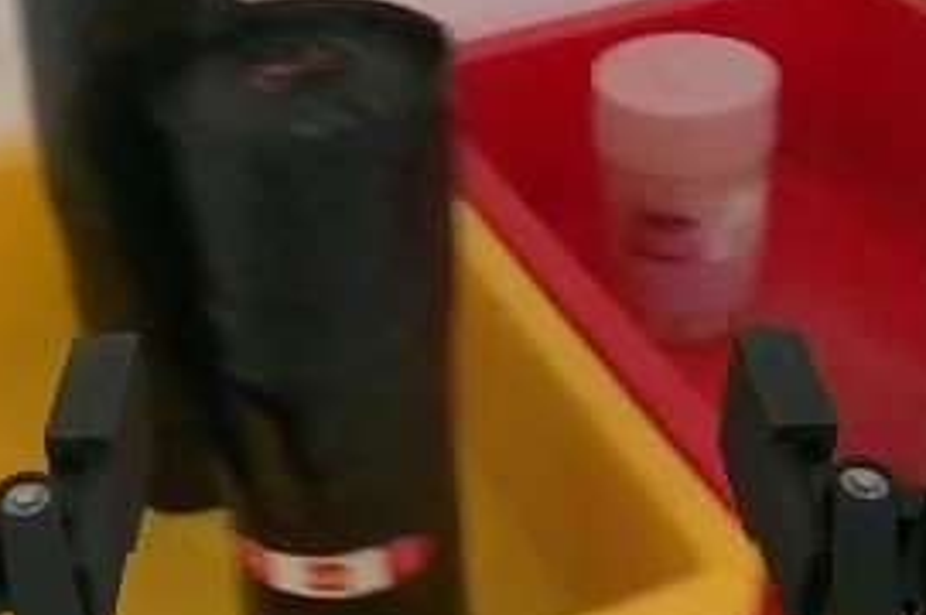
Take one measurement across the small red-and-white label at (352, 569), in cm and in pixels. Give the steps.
Real span ≈ 3.2 cm
Edge pixels: (254, 574), (425, 566)
Span in pixels = √((425 - 254)² + (574 - 566)²) = 171 px
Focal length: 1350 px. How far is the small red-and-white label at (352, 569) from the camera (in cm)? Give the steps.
Distance from the camera = focal length × real span / span in pixels = 1350 × 3.2 / 171 = 25.3 cm
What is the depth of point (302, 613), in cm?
25.2
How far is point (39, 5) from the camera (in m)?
0.29
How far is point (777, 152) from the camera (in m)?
0.49
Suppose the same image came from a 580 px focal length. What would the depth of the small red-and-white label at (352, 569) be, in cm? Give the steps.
Distance from the camera = focal length × real span / span in pixels = 580 × 3.2 / 171 = 10.9 cm
